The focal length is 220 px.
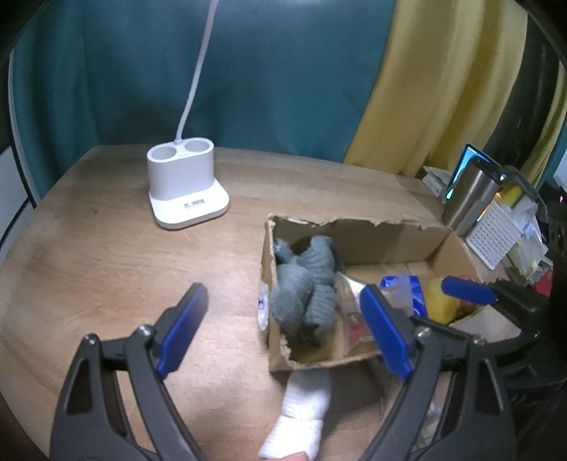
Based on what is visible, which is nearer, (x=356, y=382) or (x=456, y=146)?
(x=356, y=382)

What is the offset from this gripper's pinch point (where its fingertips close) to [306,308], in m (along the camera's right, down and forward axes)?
(0.018, 0.024, 0.023)

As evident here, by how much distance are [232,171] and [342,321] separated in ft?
0.942

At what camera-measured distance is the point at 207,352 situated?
0.154m

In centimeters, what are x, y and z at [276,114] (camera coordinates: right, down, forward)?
(-1.2, -21.7, 37.0)

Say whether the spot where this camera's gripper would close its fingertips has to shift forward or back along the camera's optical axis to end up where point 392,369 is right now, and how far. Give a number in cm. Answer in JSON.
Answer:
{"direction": "back", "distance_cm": 6.6}

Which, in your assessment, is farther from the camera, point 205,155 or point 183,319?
point 205,155

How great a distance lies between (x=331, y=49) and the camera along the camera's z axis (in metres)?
0.273

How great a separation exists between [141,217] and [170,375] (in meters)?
0.199

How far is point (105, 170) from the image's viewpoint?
29.6 centimetres

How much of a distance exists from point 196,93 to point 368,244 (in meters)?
0.377

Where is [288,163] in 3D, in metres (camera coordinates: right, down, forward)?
(0.012, -0.130, 0.416)

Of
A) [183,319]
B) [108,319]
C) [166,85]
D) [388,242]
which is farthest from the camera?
[166,85]

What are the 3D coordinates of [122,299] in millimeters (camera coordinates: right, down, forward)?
(-158, 69, 163)

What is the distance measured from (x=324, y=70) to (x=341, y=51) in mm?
51

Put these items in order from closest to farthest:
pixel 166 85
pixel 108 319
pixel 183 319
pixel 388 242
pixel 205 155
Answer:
pixel 183 319
pixel 108 319
pixel 388 242
pixel 205 155
pixel 166 85

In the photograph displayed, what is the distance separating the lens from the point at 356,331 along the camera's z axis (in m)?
0.164

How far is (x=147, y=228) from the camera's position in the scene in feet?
0.761

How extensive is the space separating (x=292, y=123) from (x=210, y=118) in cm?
16.1

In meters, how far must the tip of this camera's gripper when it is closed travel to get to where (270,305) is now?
0.016

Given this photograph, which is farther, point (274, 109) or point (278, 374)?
point (274, 109)

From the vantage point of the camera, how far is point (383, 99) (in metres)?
0.342

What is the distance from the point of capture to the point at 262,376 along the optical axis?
0.150 metres

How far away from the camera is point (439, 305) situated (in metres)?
0.186

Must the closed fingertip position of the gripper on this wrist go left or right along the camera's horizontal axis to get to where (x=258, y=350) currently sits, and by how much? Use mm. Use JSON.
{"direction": "left", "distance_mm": 20}

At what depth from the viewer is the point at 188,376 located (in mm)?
135

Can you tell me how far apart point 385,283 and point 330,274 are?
8.9cm
